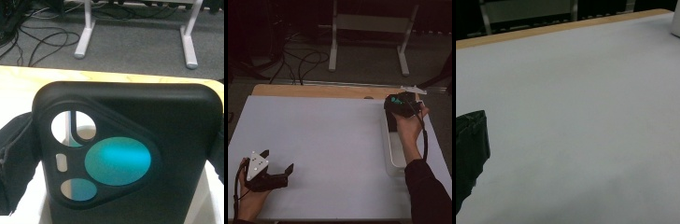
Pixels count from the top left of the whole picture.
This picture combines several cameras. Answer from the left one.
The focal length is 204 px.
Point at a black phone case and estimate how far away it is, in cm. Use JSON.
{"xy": [129, 154], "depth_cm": 8.8}
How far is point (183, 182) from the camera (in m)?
0.094
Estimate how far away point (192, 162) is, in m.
0.089
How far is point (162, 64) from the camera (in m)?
1.370
